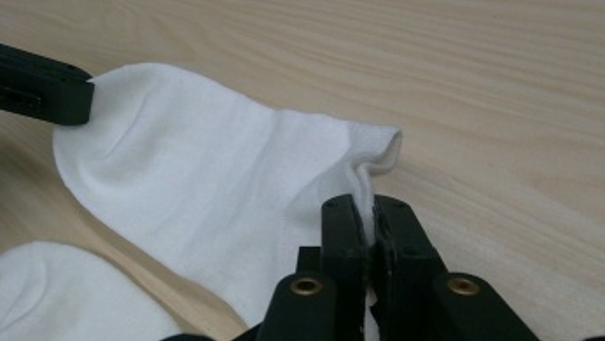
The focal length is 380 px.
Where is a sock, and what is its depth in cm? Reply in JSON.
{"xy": [205, 172], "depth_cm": 17.6}
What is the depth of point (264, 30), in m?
0.23
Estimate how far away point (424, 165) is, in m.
0.16
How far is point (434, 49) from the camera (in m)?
0.20
